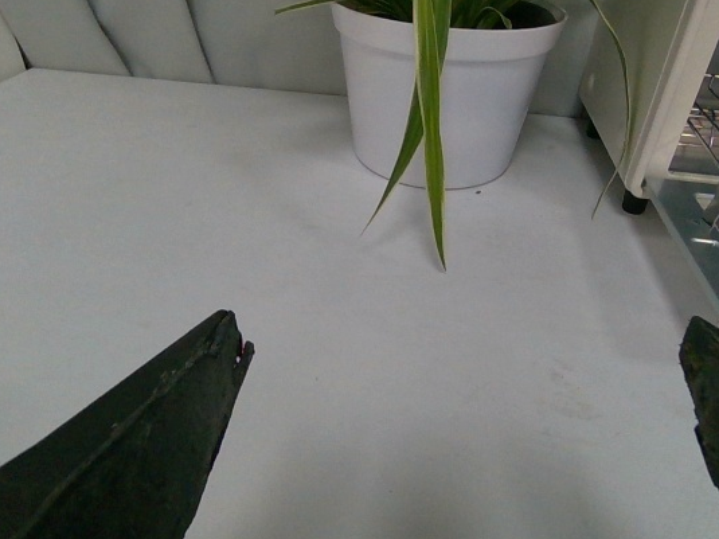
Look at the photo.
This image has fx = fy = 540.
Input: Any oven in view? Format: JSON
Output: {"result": true}
